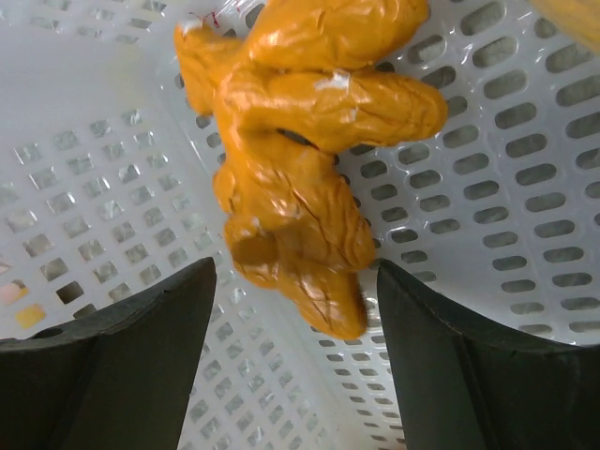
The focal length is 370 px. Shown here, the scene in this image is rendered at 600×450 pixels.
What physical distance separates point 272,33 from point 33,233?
0.110 m

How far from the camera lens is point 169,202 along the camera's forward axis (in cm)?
16.5

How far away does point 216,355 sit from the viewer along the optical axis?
17.0cm

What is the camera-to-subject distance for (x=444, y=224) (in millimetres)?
130

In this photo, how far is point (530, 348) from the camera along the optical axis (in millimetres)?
61

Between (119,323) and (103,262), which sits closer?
(119,323)

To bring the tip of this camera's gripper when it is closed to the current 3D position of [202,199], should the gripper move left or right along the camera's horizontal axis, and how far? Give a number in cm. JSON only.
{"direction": "left", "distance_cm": 4.4}

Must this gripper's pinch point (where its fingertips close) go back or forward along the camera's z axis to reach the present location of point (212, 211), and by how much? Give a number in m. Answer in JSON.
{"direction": "forward", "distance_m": 0.027}

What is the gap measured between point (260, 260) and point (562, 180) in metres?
0.106

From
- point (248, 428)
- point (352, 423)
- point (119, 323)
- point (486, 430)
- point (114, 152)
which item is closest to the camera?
point (486, 430)

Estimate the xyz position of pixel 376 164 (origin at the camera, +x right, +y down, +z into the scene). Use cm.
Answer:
(2.5, -2.1, 13.2)

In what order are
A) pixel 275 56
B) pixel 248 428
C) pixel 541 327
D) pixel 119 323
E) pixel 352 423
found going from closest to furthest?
pixel 119 323 → pixel 275 56 → pixel 541 327 → pixel 248 428 → pixel 352 423

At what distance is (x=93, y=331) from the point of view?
0.076m

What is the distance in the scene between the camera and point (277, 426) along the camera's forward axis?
0.186 meters

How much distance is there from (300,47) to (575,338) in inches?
5.18

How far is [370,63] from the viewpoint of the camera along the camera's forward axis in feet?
0.333

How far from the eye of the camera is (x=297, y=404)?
0.196m

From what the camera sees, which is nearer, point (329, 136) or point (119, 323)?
point (119, 323)

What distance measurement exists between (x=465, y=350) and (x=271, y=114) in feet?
0.283

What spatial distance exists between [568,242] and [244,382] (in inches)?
5.80

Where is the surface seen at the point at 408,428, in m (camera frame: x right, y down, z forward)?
(0.028, 0.058, 0.102)

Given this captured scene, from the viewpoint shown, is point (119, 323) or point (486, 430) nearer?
point (486, 430)

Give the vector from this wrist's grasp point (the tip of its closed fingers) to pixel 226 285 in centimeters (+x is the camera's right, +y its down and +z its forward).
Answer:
(-3.4, 1.2, 2.9)

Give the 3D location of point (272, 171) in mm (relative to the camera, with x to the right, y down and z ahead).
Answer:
(-12, -18, 125)

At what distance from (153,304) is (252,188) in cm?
5.3

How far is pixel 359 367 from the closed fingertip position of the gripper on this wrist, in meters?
0.073

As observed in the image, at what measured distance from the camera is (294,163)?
0.122 metres
